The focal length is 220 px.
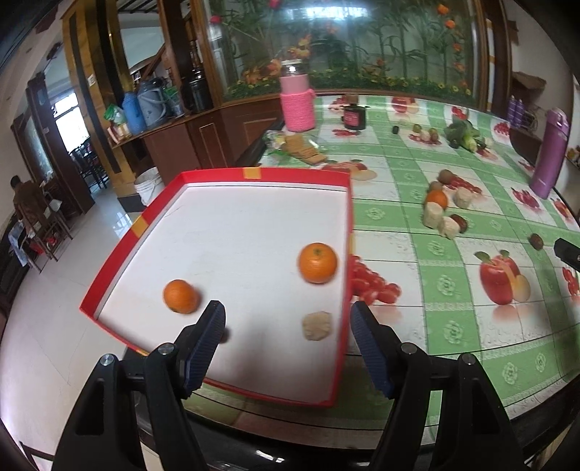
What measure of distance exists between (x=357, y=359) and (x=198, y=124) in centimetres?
150.9

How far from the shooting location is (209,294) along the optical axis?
196mm

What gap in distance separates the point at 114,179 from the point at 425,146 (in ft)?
7.869

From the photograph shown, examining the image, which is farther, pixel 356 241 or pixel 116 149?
pixel 116 149

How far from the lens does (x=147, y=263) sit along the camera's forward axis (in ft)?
0.748

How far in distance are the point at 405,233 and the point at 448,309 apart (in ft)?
0.335

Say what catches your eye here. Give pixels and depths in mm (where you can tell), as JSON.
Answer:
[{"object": "small dark jar", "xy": [354, 117], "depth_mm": 451}, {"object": "dark date", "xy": [224, 335]}, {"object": "pink-sleeved jar", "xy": [297, 105], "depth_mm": 446}, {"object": "red-rimmed white tray", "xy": [290, 176], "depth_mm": 295}]

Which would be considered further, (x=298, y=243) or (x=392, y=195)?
(x=392, y=195)

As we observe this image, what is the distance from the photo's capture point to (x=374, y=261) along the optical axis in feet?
0.686

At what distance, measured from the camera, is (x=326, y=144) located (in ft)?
1.390

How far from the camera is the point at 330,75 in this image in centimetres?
105.6

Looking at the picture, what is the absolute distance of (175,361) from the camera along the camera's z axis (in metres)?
0.067

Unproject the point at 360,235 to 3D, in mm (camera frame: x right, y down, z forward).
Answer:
(80, -11, 237)

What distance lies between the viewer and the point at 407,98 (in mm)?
487

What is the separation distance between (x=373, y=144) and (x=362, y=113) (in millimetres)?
112

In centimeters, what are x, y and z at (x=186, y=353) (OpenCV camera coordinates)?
(-3.8, 4.0, 7.0)

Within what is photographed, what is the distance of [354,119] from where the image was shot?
45.6cm

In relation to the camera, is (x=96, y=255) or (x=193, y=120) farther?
(x=96, y=255)
